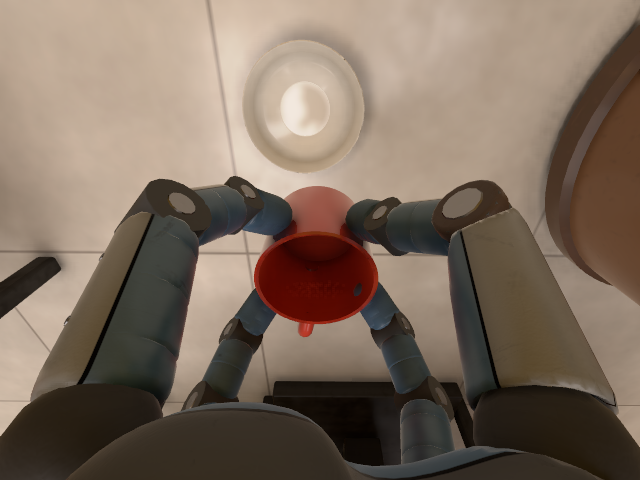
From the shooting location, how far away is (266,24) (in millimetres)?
400

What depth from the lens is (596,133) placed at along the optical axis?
0.415m

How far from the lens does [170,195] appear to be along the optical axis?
0.284 ft

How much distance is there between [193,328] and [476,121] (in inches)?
30.67

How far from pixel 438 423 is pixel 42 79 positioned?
66.4cm

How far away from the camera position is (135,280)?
0.063 metres

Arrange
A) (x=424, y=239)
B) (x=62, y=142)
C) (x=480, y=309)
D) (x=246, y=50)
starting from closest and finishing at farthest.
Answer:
(x=480, y=309), (x=424, y=239), (x=246, y=50), (x=62, y=142)

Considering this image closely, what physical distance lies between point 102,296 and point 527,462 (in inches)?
3.09

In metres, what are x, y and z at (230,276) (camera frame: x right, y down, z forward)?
(-0.205, 0.084, 0.644)

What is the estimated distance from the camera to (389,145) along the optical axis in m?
0.488

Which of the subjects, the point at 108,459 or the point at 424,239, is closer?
the point at 108,459

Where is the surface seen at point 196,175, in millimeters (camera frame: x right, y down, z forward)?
(-227, -119, 517)

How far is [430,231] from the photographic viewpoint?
97 millimetres

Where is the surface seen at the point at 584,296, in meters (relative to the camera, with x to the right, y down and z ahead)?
(0.633, 0.135, 0.673)

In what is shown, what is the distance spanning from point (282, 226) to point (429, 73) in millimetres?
421

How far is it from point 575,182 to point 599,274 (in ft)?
0.669

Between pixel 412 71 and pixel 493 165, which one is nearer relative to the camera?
pixel 412 71

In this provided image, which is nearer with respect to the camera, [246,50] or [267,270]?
[267,270]

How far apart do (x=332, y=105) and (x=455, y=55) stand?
0.636ft

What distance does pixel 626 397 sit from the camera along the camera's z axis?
90.4 centimetres

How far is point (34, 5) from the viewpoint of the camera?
389 millimetres

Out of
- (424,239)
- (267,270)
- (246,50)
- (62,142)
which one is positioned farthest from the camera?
(62,142)

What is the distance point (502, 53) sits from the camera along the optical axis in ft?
1.368
